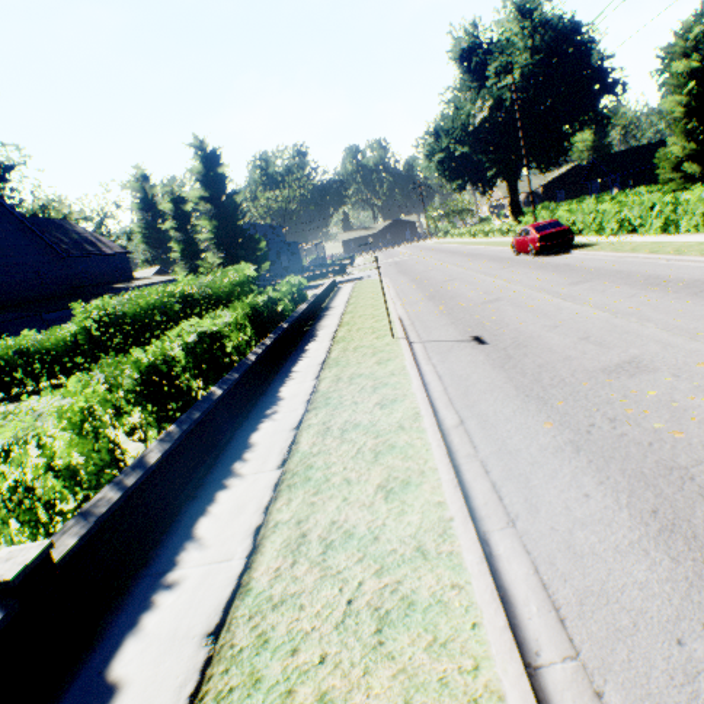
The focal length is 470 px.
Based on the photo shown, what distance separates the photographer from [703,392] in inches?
234

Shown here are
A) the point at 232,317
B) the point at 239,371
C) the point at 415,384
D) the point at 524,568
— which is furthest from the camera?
the point at 232,317

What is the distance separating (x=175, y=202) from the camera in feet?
196

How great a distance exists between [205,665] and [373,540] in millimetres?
1637

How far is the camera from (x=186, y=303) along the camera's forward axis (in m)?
17.4

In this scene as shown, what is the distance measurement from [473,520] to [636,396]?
324 cm

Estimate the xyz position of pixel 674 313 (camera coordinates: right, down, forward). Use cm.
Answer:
(634, -78, 937)

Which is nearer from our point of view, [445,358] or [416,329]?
[445,358]

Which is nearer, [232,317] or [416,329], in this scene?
[232,317]

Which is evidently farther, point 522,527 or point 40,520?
point 40,520

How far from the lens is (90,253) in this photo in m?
37.7

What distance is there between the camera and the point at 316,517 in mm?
4923

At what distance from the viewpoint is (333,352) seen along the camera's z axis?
485 inches

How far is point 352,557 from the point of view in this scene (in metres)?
4.18

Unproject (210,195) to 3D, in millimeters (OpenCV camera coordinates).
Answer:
(-13496, -14924, 43082)

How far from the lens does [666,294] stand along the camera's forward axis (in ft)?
35.8

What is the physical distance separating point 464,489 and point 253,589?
7.64ft

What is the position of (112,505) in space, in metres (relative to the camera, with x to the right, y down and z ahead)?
(-2.41, 1.54, 4.70)

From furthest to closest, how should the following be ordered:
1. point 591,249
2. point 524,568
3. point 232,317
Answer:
point 591,249
point 232,317
point 524,568

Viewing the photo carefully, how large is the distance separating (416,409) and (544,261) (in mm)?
17383

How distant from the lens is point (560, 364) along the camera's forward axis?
801cm

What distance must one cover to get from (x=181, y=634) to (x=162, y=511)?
2.12 metres

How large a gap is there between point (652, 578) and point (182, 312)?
16.8m
